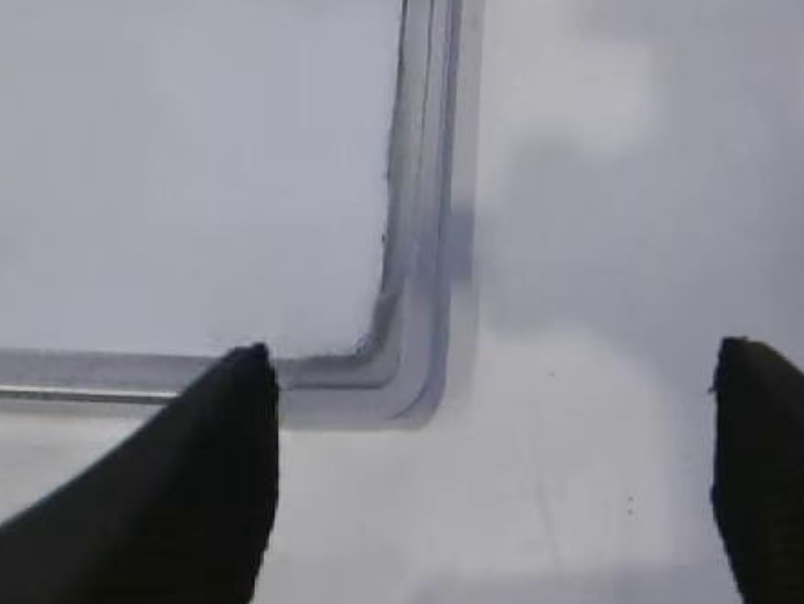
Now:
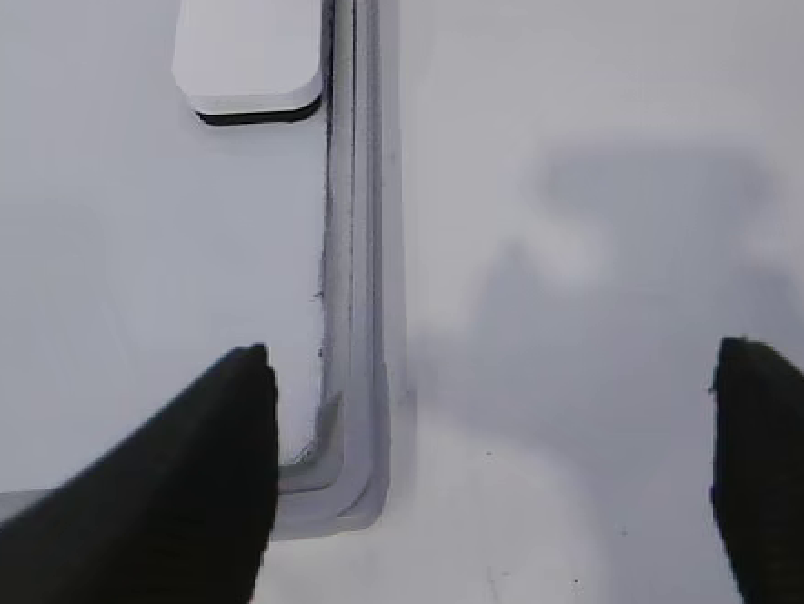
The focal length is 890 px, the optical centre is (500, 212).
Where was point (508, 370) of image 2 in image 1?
[581, 278]
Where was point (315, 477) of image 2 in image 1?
[371, 375]
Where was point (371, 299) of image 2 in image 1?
[440, 183]
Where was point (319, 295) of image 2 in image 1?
[384, 176]
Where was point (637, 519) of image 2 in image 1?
[703, 455]
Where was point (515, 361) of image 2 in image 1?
[590, 268]
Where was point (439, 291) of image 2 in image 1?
[514, 181]
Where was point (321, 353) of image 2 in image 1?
[383, 240]
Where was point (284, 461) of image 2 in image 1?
[338, 352]
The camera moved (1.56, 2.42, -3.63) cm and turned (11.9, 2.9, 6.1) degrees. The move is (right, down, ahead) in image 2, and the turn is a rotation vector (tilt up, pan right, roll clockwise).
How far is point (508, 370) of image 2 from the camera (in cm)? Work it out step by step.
Same point in image 1: (581, 278)
Lens distortion: small
Corrected for the turn = (581, 278) rotated by (-11.9, -2.9, -6.1) degrees = (555, 462)
Disparity in y = 462 - 370 = 92 px
Pixels from centre = 462 - 212 = 250 px
Depth = (focal length * move down - pixels from centre * move ahead) / disparity = (890 * 2.42 - 250 * (-3.63)) / 92 = (2153.8 - (-907.5)) / 92 = 3061.3 / 92 = 33.3 cm
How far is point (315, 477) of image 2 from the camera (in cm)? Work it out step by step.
Same point in image 1: (371, 375)
Lens distortion: small
Corrected for the turn = (371, 375) rotated by (-11.9, -2.9, -6.1) degrees = (344, 595)
Disparity in y = 595 - 477 = 118 px
Pixels from centre = 595 - 212 = 383 px
Depth = (focal length * move down - pixels from centre * move ahead) / disparity = (890 * 2.42 - 383 * (-3.63)) / 118 = (2153.8 - (-1390.29)) / 118 = 3544.09 / 118 = 30.0 cm
